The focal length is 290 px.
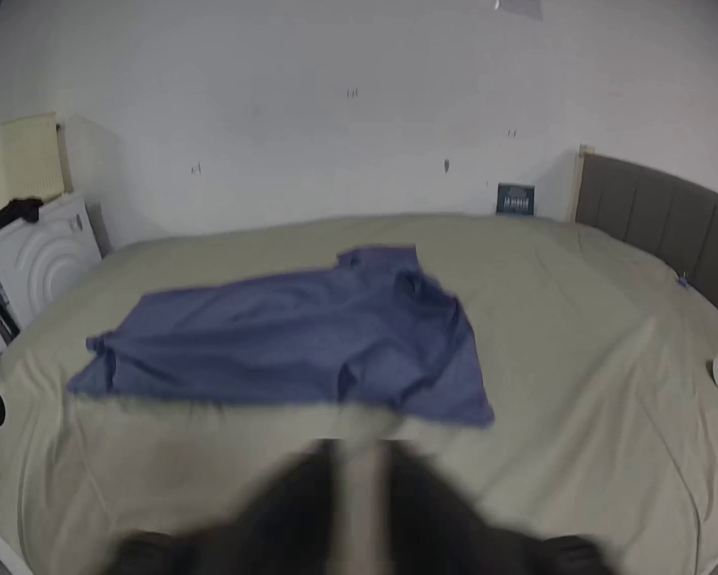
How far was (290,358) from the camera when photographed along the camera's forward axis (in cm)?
33.7

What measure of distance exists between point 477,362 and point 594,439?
0.170 metres

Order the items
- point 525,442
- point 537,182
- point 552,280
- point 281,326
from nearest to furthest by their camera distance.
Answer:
point 525,442 < point 281,326 < point 552,280 < point 537,182

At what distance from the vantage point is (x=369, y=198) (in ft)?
3.528

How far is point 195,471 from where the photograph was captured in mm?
213

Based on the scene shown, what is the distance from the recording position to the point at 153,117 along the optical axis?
2.874 ft

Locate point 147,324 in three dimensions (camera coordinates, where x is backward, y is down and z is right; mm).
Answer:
(-453, 59, -406)

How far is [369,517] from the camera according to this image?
0.571 ft

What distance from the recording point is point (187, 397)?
0.294m

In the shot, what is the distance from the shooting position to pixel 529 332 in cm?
37.6

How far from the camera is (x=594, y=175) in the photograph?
2.683ft

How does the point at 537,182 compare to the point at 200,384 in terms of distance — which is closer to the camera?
the point at 200,384

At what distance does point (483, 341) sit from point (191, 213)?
120.5 cm

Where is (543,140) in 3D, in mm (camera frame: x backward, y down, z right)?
(-939, -629, 751)

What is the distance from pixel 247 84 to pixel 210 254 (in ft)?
2.198

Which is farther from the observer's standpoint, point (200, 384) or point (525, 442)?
point (200, 384)

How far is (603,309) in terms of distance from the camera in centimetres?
40.9

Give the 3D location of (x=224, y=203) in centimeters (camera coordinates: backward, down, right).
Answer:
(-106.9, -35.3, -54.3)

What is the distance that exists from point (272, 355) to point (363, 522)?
0.229 meters

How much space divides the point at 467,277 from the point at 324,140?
757 millimetres

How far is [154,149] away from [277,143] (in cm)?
56.7

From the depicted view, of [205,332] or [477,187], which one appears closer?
[205,332]

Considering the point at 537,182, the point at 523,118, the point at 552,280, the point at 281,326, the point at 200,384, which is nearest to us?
the point at 200,384
